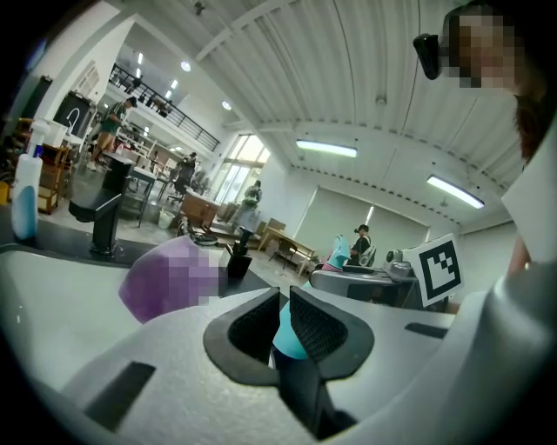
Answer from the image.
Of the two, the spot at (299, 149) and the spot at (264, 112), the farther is the spot at (299, 149).
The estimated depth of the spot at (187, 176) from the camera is 2.57 m.
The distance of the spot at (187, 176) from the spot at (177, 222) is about 1.33 m.
